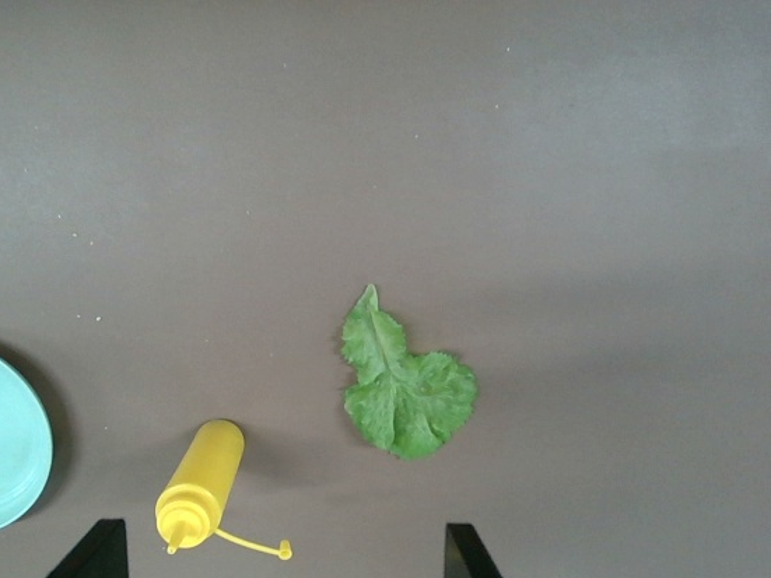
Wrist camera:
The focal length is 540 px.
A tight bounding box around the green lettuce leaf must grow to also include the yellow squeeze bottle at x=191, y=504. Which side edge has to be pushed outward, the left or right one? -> left
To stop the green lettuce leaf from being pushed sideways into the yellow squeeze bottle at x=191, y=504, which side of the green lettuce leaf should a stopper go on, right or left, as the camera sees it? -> left
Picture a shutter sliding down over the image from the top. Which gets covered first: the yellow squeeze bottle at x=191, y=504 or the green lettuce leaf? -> the green lettuce leaf
